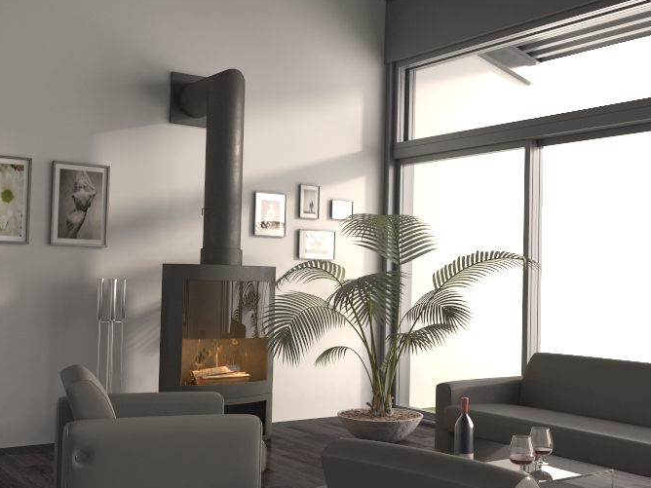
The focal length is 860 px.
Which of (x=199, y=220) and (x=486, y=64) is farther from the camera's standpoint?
(x=486, y=64)

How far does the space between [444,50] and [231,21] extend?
1.73 m

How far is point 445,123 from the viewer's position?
804 cm

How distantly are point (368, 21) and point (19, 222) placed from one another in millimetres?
3454

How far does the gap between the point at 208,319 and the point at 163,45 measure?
2122mm

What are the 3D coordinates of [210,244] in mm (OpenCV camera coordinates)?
(-796, 7, 6018)

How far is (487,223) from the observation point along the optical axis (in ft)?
27.3

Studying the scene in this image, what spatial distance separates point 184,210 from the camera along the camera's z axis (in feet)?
21.5

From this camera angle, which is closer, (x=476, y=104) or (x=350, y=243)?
(x=350, y=243)

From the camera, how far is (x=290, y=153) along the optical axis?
23.2 ft

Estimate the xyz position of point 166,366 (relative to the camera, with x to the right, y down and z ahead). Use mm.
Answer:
(-1061, 820, 5828)

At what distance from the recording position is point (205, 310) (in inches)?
230

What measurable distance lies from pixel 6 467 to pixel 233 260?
191cm

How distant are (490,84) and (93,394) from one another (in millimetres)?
5747

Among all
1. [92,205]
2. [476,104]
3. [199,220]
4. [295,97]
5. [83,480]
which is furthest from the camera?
[476,104]

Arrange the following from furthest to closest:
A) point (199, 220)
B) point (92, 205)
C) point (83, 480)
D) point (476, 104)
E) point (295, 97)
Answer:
point (476, 104)
point (295, 97)
point (199, 220)
point (92, 205)
point (83, 480)

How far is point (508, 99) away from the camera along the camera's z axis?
8510 millimetres

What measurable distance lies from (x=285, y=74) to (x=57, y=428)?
369cm

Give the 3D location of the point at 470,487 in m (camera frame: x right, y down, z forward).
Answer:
(0.35, 0.58, 2.06)

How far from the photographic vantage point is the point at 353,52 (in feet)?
24.5

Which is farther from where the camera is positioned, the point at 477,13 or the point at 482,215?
the point at 482,215

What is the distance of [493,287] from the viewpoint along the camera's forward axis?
835 cm

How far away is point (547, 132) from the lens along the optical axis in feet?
19.9
